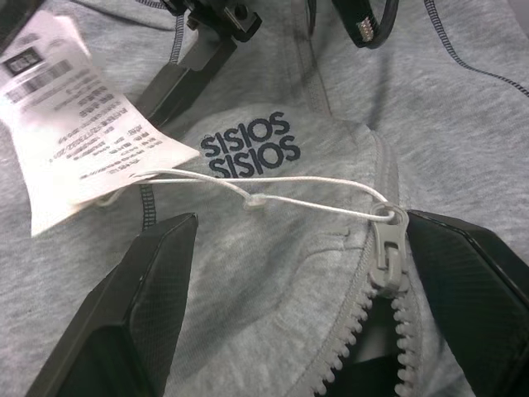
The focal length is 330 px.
distance from the small dark chest logo at [250, 149] to the zipper slider at [388, 273] in millimetres?
Answer:
78
how long is the small dark chest logo at [250, 149]
Answer in millimetres.
Answer:
38
